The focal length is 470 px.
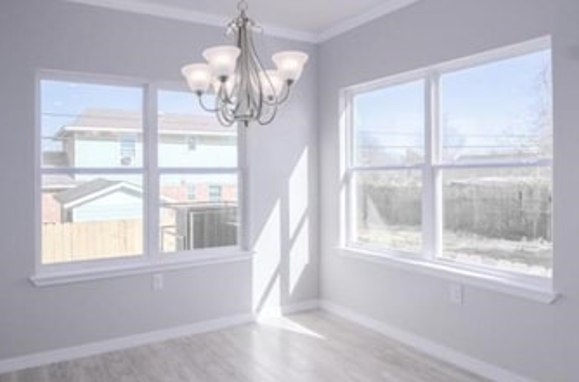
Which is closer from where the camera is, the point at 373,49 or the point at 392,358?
the point at 392,358

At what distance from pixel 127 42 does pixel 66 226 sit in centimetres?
153

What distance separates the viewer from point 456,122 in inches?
152

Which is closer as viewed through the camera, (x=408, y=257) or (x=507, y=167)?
(x=507, y=167)

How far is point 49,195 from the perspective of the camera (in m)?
3.29

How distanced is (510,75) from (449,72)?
0.49 metres

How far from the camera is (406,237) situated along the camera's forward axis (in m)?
4.22

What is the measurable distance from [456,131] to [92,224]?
2.89m

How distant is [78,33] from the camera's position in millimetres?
3414

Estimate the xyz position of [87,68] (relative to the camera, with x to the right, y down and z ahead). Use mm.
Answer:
(-1550, -930, 3446)

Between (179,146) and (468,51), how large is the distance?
2274mm

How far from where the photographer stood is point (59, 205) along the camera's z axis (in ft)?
11.0

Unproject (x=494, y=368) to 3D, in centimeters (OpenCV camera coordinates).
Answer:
(135, 122, 339)

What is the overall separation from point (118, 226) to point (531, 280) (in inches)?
116

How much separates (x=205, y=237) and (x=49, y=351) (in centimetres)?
163

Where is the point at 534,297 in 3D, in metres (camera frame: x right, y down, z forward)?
(1.48, 0.68, 3.19)

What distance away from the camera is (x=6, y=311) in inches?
118

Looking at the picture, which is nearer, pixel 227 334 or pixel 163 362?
pixel 163 362

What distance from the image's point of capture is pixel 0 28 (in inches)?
121

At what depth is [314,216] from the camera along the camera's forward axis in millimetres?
4888

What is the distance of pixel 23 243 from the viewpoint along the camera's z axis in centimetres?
310
